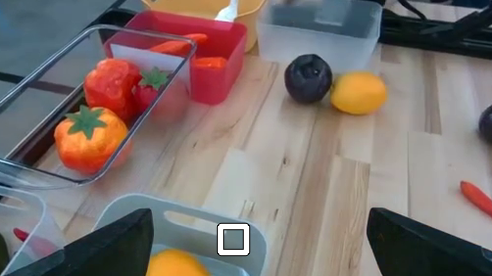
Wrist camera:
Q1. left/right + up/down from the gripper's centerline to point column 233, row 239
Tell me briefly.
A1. Approximately 0.9 centimeters to the left and 9.6 centimeters down.

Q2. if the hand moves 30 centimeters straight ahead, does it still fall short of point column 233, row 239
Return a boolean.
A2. False

